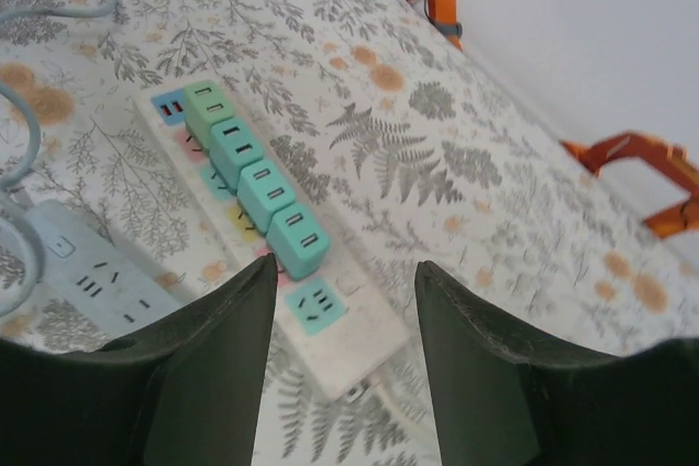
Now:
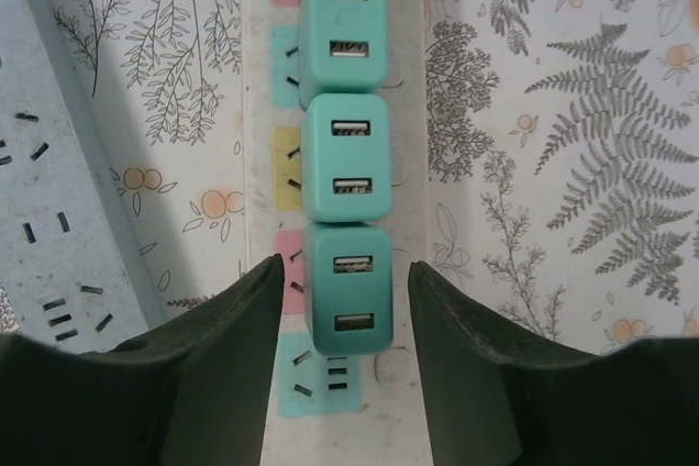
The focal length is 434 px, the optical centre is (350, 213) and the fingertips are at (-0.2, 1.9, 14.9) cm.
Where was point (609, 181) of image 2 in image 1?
[394, 165]
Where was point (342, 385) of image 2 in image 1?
[329, 305]
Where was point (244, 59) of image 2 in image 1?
[193, 191]
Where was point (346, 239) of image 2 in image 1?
[286, 212]
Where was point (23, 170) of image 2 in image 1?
[111, 290]
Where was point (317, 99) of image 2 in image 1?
[242, 171]
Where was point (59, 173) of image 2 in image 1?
[130, 281]
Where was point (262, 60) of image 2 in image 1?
[202, 186]
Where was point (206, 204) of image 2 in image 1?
[207, 275]
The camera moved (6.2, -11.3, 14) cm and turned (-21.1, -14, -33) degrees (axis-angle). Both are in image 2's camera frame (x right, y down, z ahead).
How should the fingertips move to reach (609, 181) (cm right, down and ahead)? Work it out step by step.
Match in image 1: (394, 165)
Lens distortion: small
Without the rotation = (394, 165) rotated by (21.1, 14, 33) degrees = (585, 61)
Shift in y = 61 − 181 = -120 px
Pixels from centre = 61 − 213 = -152 px
Depth = (focal length × move down − pixels from centre × move ahead) ÷ shift = (434 × (-11.3) − (-152) × 14) ÷ (-120) = (-4904.2 − (-2128)) ÷ (-120) = -2776.2 ÷ (-120) = 23.1 cm
Right of the camera = (x − centre x) × depth ÷ focal length = (609 − 350) × 23.1 ÷ 434 = 13.8 cm
Down from the camera = (y − centre y) × depth ÷ focal length = (181 − 213) × 23.1 ÷ 434 = -1.7 cm
Offset = (right, down, depth) − fingertips = (13.8, -1.7, 23.1) − (-0.2, 1.9, 14.9) = (14.0, -3.6, 8.2) cm
Between the fingers? no
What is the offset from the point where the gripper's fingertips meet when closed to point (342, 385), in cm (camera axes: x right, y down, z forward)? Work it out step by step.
Match in image 1: (329, 305)
Lens distortion: small
Without the rotation = (329, 305) rotated by (21.1, 14, 33) degrees = (430, 155)
Shift in y = 155 − 385 = -230 px
Pixels from centre = 155 − 213 = -58 px
Depth = (focal length × move down − pixels from centre × move ahead) ÷ shift = (434 × (-11.3) − (-58) × 14) ÷ (-230) = (-4904.2 − (-812)) ÷ (-230) = -4092.2 ÷ (-230) = 17.8 cm
Right of the camera = (x − centre x) × depth ÷ focal length = (342 − 350) × 17.8 ÷ 434 = -0.3 cm
Down from the camera = (y − centre y) × depth ÷ focal length = (385 − 213) × 17.8 ÷ 434 = 7.1 cm
Offset = (right, down, depth) − fingertips = (-0.3, 7.1, 17.8) − (-0.2, 1.9, 14.9) = (-0.1, 5.2, 2.9) cm
Between the fingers? no
